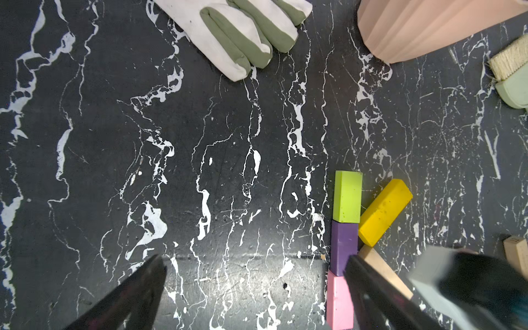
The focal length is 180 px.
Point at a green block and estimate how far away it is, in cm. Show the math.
Location: (349, 180)
Opposite edges: (333, 196), (360, 197)
Size in the image = sqrt((360 - 333)^2 + (197 - 196)^2) = 27 px
Real size: about 3.4 cm
Distance from the camera = focal length * real size / size in the image = 180 * 3.4 / 27 = 22.7 cm
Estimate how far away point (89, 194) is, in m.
0.188
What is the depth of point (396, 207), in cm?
24.7
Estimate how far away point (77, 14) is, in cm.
19.1
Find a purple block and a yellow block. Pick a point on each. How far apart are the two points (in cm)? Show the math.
Purple block: pixel (343, 238), depth: about 22.9 cm
Yellow block: pixel (395, 196), depth: about 24.7 cm
Difference in the image plane: about 9.0 cm
Depth difference = 24.7 - 22.9 = 1.8 cm
Total distance = sqrt(difference in the image plane^2 + depth difference^2) = sqrt(9.0^2 + 1.8^2) = 9.2 cm
